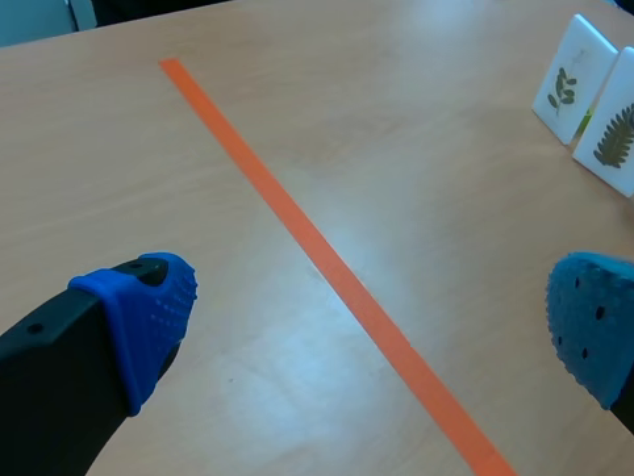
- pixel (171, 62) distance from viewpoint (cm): 51
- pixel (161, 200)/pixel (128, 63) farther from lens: pixel (128, 63)
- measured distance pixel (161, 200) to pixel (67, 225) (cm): 7
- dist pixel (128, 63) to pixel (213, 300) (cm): 29
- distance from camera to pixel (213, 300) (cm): 34
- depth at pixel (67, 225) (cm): 38
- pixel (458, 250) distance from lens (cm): 38
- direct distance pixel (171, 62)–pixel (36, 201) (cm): 20
